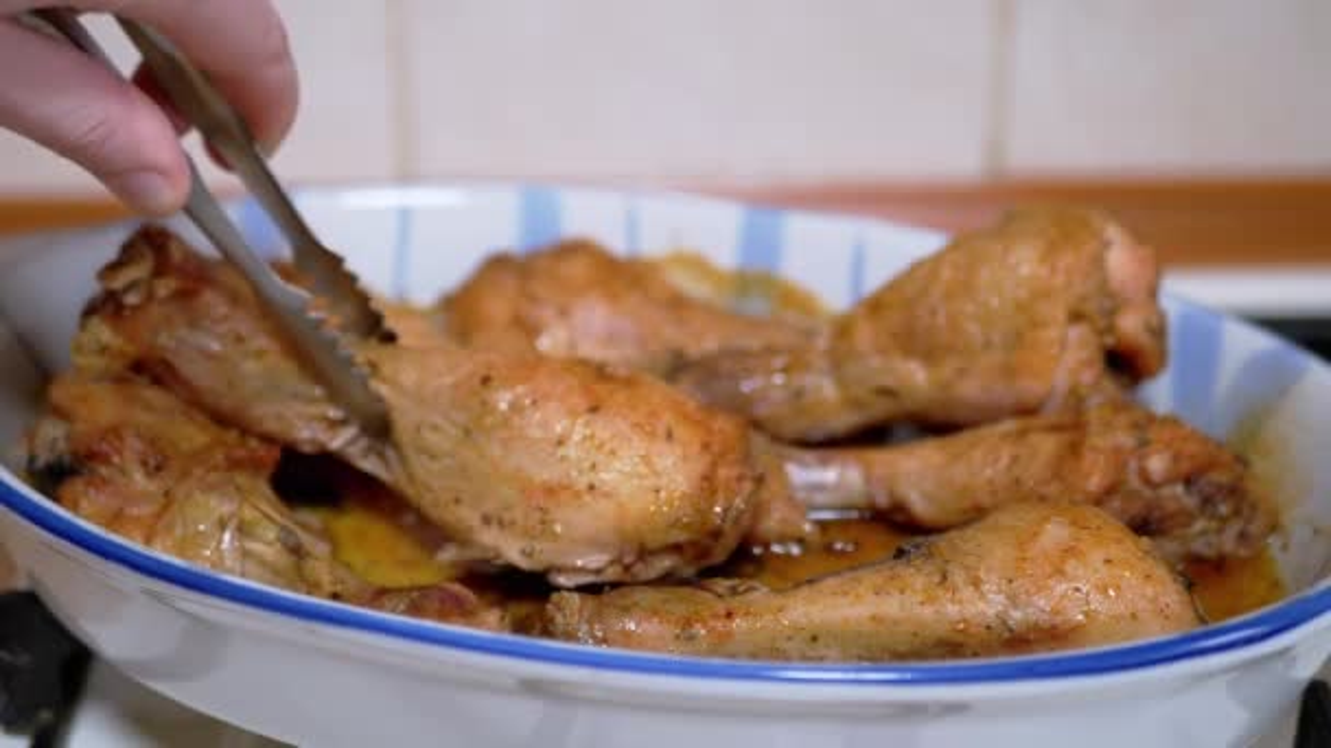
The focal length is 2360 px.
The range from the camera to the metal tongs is 18.1 inches.
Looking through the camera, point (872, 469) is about 18.9 inches away.
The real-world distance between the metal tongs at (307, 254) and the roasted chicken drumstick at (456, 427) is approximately 1.8 inches.
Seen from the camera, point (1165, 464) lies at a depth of 18.2 inches.
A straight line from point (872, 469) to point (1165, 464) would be 2.3 inches long.
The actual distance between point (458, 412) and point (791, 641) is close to 3.3 inches.
